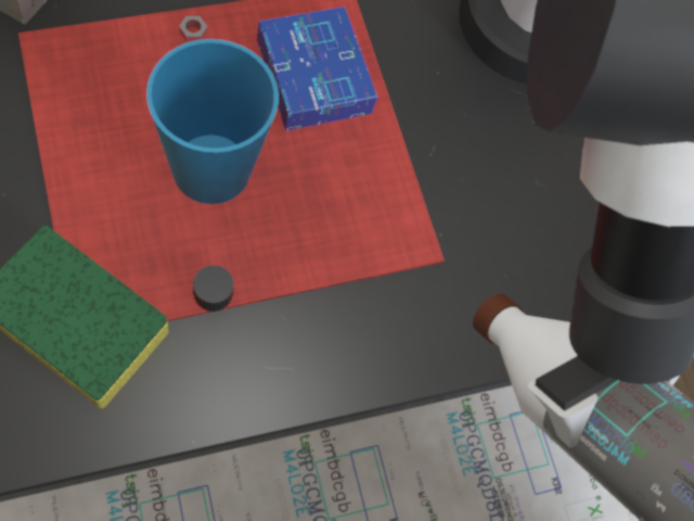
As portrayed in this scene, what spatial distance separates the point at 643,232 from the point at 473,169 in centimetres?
32.8

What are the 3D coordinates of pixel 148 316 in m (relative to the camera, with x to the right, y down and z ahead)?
(-0.135, 0.038, 0.593)

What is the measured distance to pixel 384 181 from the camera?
2.270ft

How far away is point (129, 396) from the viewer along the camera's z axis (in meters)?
0.60

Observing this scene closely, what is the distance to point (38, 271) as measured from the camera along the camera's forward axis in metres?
0.59

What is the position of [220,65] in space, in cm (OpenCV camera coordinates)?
(-8.8, -13.6, 60.9)

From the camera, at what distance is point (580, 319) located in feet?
1.45

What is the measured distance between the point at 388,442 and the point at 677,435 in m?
1.11

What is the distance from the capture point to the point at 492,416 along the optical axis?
1576 millimetres

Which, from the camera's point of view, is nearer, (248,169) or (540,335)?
(540,335)

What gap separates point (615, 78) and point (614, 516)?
1.38 meters

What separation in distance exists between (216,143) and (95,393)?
21.7 centimetres

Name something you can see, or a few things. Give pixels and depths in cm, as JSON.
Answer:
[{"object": "cup", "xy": [211, 114], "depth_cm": 65.7}, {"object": "box", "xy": [317, 67], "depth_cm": 68.9}]

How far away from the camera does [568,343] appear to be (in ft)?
1.64

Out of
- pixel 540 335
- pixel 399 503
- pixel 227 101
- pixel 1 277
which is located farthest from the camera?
pixel 399 503

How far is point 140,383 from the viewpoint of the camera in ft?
1.99

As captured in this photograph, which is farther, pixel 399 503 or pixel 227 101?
pixel 399 503

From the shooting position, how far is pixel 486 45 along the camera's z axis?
730 mm
